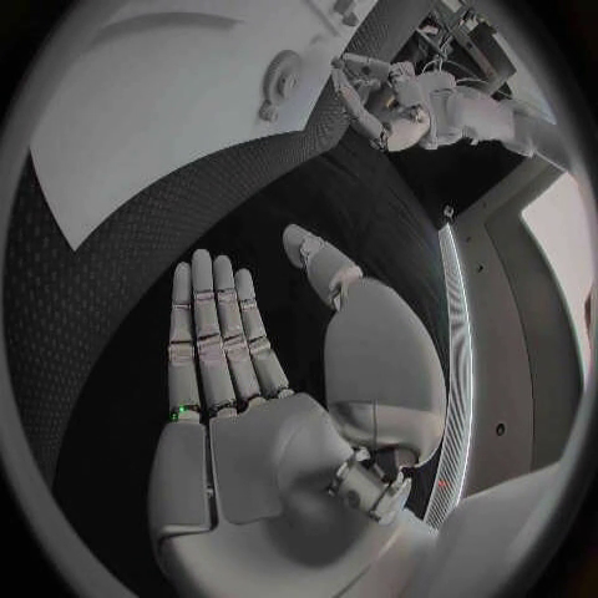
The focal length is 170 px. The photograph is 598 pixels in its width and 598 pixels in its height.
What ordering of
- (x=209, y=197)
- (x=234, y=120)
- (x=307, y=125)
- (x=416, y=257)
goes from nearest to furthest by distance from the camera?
(x=234, y=120), (x=209, y=197), (x=307, y=125), (x=416, y=257)

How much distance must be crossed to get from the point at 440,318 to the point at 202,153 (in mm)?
1936

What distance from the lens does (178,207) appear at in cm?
16.1

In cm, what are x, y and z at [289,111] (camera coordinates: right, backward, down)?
(-0.8, -20.5, -24.1)

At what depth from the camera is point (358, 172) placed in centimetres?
138.4

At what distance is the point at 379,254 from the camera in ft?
3.568

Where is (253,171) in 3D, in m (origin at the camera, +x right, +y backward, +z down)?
(-0.074, -0.261, -0.182)

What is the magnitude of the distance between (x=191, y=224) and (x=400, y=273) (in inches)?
53.15

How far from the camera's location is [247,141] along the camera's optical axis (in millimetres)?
191

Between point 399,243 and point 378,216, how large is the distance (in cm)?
27.2

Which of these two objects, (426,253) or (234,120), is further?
(426,253)

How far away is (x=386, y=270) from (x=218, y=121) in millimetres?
1189

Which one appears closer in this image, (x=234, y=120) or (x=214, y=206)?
(x=234, y=120)

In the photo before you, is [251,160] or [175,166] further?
[251,160]

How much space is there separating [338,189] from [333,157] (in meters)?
0.384

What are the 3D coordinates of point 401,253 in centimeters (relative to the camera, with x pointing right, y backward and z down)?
(91.5, -123.9, -30.5)

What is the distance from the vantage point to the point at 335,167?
50.06 inches

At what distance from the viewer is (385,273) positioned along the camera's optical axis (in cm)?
105.2

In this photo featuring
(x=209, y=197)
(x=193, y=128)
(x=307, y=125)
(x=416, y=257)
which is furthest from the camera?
(x=416, y=257)

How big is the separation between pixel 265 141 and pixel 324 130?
0.283 meters

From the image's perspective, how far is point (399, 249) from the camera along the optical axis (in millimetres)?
1239

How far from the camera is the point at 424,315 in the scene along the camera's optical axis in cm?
113.7

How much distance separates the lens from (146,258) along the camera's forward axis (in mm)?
153
